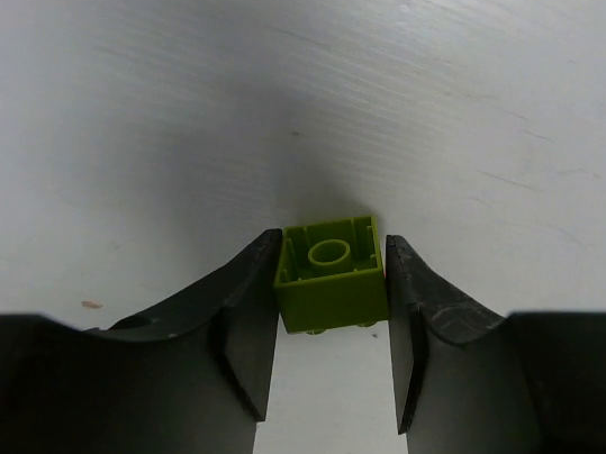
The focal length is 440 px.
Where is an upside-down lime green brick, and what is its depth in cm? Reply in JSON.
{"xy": [331, 278], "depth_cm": 12.6}
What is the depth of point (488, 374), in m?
0.045
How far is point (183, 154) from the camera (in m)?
0.138
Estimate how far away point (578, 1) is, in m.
0.130
